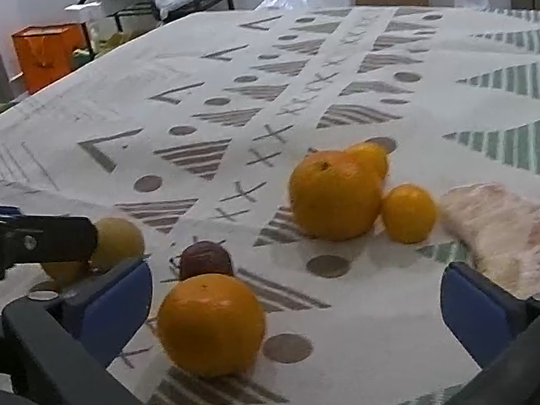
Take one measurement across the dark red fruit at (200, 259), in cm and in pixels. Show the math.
Real size ≈ 2.2 cm
Edge pixels: (178, 262), (231, 256)
Size in pixels = √((231 − 178)² + (262 − 256)²) = 53 px
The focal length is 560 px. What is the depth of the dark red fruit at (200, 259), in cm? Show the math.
Distance = focal length × real size ÷ size in pixels = 560 × 2.2 ÷ 53 = 23.2 cm
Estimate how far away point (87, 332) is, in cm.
9.9
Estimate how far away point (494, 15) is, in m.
0.478
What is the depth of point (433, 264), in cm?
22.3
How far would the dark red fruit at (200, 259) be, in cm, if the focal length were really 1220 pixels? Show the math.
Distance = focal length × real size ÷ size in pixels = 1220 × 2.2 ÷ 53 = 50.6 cm
